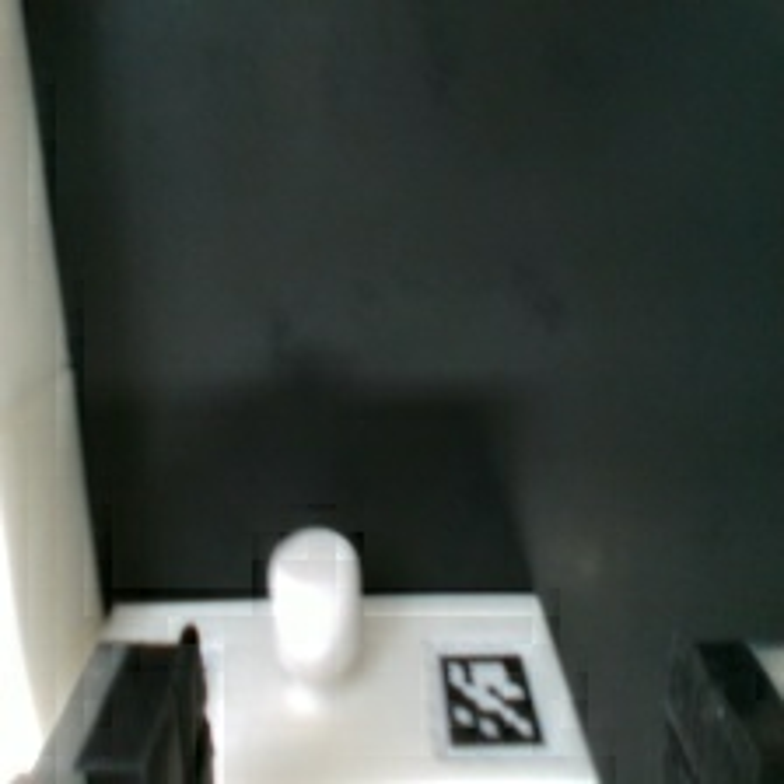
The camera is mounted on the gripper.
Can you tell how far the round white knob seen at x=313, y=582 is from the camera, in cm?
Around 11.8 centimeters.
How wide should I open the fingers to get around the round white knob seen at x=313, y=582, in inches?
The round white knob seen at x=313, y=582: about 0.7 inches.
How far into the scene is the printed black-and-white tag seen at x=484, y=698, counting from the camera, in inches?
That's 5.0 inches.
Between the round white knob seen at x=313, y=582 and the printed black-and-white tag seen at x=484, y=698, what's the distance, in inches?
Around 1.7 inches.
